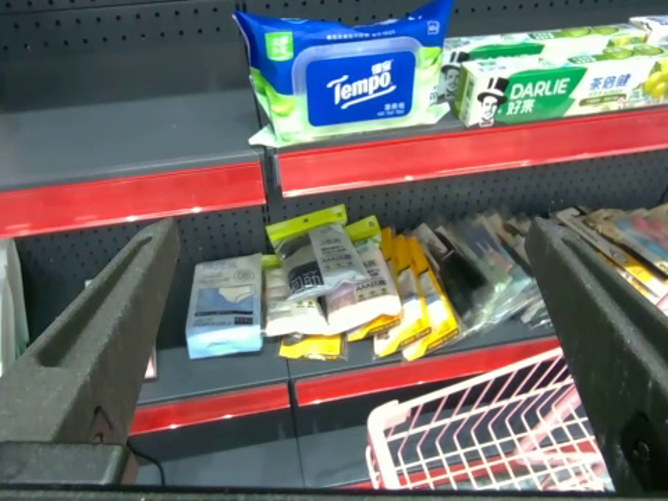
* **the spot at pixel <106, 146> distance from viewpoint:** 422 millimetres
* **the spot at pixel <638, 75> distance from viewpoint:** 468 millimetres
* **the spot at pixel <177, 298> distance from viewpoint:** 815 millimetres
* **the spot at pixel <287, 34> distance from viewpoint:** 366 millimetres
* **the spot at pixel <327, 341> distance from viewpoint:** 768 millimetres
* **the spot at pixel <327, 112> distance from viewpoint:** 400 millimetres
